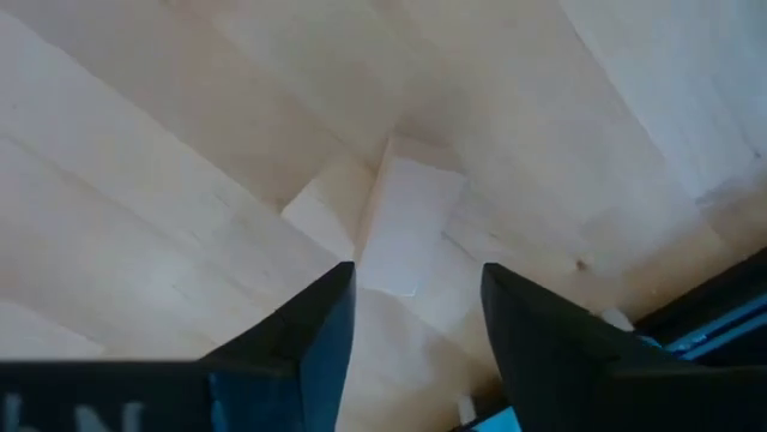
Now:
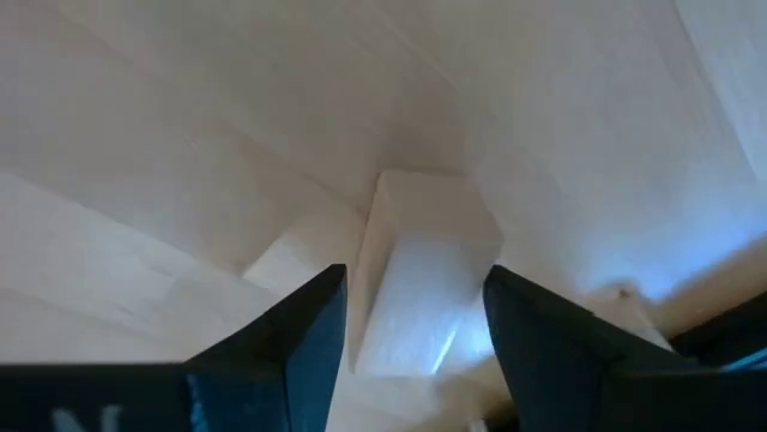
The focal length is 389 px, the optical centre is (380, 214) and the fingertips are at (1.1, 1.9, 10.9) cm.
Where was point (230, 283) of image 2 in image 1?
[271, 219]
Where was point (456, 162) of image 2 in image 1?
[446, 134]
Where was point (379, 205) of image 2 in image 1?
[386, 166]
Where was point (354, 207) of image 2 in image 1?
[364, 160]
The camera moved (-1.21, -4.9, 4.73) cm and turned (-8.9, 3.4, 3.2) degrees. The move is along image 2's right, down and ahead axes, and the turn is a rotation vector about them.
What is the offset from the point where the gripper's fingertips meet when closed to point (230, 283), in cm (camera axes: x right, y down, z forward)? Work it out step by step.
Match in image 1: (271, 219)
Lens distortion: small
Without the rotation = (271, 219) rotated by (8.9, -3.4, -3.2) degrees = (243, 165)
Parallax in y = 165 - 283 = -118 px
Pixels from centre = 165 - 214 = -49 px
Depth = (focal length * move down - pixels from centre * move ahead) / parallax = (389 * (-4.9) - (-49) * 4.73) / (-118) = (-1906.1 - (-231.77)) / (-118) = -1674.33 / (-118) = 14.2 cm
Right of the camera = (x - centre x) * depth / focal length = (230 - 380) * 14.2 / 389 = -5.5 cm
Down from the camera = (y - centre y) * depth / focal length = (283 - 214) * 14.2 / 389 = 2.5 cm
From the fingertips = (right, down, depth) - fingertips = (-5.5, 2.5, 14.2) - (1.1, 1.9, 10.9) = (-6.6, 0.6, 3.3) cm
Between the fingers? no
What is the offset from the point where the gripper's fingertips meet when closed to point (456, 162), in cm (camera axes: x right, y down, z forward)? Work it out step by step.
Match in image 1: (446, 134)
Lens distortion: small
Without the rotation = (446, 134) rotated by (8.9, -3.4, -3.2) degrees = (418, 66)
Parallax in y = 66 - 162 = -96 px
Pixels from centre = 66 - 214 = -148 px
Depth = (focal length * move down - pixels from centre * move ahead) / parallax = (389 * (-4.9) - (-148) * 4.73) / (-96) = (-1906.1 - (-700.04)) / (-96) = -1206.06 / (-96) = 12.6 cm
Right of the camera = (x - centre x) * depth / focal length = (456 - 380) * 12.6 / 389 = 2.5 cm
Down from the camera = (y - centre y) * depth / focal length = (162 - 214) * 12.6 / 389 = -1.7 cm
From the fingertips = (right, down, depth) - fingertips = (2.5, -1.7, 12.6) - (1.1, 1.9, 10.9) = (1.4, -3.6, 1.7) cm
Between the fingers? no
